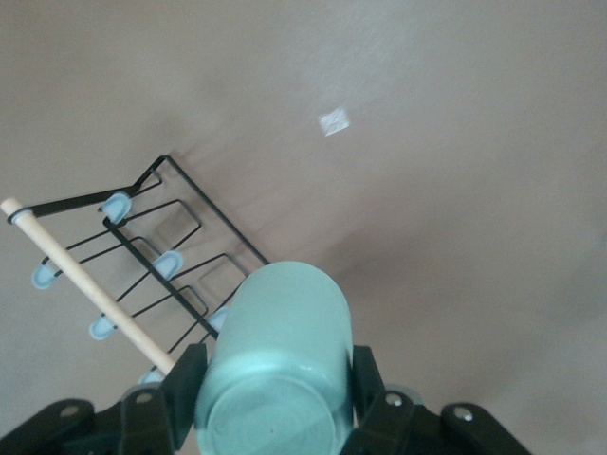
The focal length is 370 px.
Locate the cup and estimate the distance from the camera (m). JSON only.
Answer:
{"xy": [275, 370], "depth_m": 0.116}

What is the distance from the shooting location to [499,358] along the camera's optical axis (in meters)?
0.454

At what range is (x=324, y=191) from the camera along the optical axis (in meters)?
0.436

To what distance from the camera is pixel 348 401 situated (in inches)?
4.88

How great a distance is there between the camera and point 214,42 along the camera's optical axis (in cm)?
41.3

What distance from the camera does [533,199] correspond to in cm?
40.4

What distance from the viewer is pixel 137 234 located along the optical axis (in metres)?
0.489

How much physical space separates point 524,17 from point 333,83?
20.0 cm

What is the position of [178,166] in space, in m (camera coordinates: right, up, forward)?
(-0.158, 0.078, 0.456)

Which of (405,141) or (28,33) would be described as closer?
(405,141)

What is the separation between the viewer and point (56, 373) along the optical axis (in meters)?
0.569

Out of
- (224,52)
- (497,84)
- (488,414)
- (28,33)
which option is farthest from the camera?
(28,33)

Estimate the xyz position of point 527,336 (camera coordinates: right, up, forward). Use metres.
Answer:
(0.270, -0.132, 0.443)

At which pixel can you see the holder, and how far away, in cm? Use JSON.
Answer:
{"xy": [142, 275], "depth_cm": 50.3}

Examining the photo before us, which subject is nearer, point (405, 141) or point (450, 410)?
point (450, 410)

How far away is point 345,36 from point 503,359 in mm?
427

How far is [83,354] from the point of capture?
551 mm

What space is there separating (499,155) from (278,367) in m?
0.379

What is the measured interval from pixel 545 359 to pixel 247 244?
39.6 cm
